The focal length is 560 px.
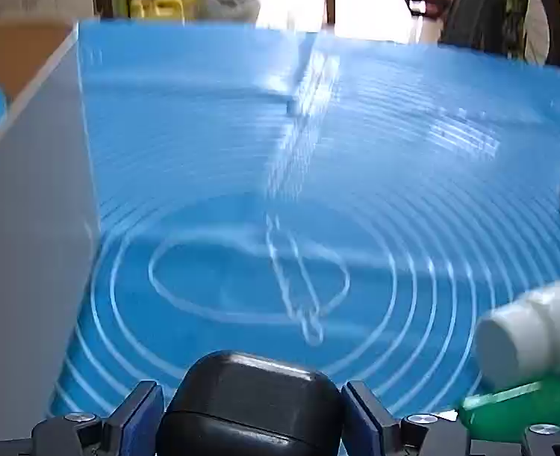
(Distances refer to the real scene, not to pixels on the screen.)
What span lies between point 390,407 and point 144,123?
264 millimetres

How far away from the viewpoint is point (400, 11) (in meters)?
2.023

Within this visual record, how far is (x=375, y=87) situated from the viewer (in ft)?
1.404

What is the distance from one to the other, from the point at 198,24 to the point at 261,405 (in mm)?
497

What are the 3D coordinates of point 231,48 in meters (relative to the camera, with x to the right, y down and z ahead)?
(-0.042, -0.162, 0.486)

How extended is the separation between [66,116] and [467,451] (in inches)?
7.13

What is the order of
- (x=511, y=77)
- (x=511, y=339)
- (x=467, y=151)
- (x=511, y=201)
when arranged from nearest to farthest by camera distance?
(x=511, y=339) → (x=511, y=201) → (x=467, y=151) → (x=511, y=77)

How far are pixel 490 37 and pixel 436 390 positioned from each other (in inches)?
20.23

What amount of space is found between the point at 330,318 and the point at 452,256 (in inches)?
3.12

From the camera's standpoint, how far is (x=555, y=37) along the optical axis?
3.973 feet

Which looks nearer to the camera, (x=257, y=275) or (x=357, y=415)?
(x=357, y=415)

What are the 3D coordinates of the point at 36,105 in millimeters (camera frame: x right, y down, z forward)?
(-79, -41, 167)

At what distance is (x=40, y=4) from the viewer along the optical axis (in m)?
0.931

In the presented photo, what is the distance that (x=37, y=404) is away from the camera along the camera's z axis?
186 millimetres

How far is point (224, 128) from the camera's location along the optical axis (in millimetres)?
375

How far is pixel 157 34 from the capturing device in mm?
524

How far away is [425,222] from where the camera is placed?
30.0 centimetres

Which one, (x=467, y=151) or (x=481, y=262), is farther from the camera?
(x=467, y=151)

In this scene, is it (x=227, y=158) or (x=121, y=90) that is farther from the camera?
(x=121, y=90)

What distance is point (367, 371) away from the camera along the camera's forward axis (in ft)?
0.735

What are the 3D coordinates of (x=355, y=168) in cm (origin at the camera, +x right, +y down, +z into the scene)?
(4.6, -3.6, 33.9)

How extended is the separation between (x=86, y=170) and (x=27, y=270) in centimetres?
7.4

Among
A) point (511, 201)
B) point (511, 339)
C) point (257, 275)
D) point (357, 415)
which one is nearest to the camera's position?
point (357, 415)
